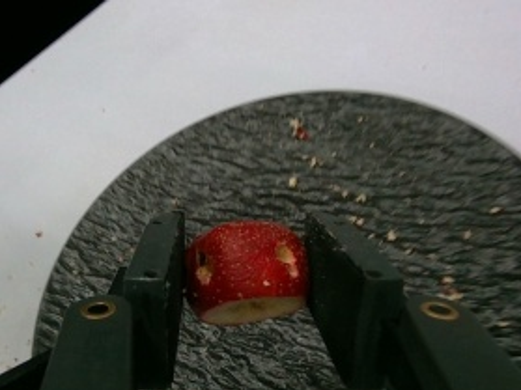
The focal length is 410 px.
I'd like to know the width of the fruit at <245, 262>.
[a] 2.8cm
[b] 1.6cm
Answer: a
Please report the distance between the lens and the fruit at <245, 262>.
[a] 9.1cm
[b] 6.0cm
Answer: a
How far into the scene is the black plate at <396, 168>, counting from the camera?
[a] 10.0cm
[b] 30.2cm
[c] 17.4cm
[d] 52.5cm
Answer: c
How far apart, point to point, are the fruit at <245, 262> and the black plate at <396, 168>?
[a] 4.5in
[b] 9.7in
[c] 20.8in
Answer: a
